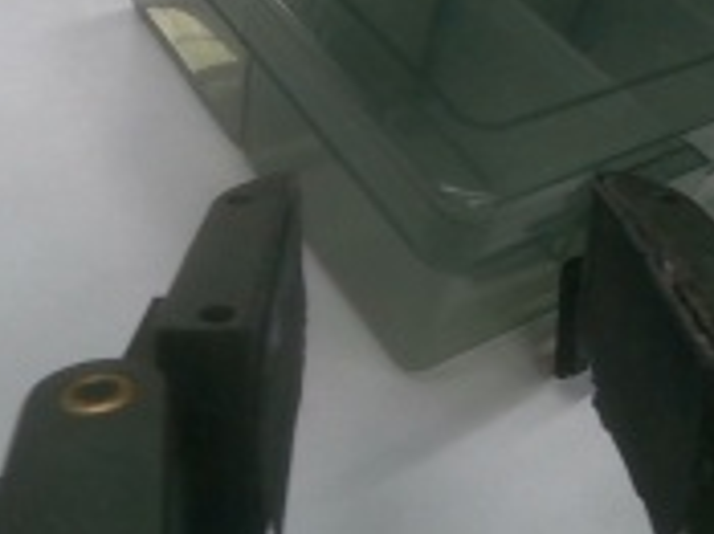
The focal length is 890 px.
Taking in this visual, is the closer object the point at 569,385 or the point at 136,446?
the point at 136,446

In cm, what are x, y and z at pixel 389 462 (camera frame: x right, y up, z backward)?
(0.5, -3.2, -14.9)

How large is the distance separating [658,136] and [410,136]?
0.043 metres

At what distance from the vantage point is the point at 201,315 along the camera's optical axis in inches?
2.93

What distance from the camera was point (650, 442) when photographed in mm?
80

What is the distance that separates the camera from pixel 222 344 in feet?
0.236

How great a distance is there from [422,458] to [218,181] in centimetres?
7.2

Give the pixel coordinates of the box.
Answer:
(556, 10)

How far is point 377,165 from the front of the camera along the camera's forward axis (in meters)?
0.138

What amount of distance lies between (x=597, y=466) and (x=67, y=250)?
0.103 metres

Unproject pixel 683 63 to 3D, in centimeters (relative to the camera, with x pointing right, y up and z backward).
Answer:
(5.9, 3.7, -15.8)

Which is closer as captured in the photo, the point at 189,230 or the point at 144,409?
the point at 144,409

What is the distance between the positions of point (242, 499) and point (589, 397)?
4.05 inches

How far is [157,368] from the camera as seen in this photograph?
7.2 cm

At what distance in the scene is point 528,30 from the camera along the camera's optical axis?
0.530 feet

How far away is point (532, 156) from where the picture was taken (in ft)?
0.443

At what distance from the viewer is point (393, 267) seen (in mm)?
149

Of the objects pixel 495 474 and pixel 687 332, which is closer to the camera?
pixel 687 332
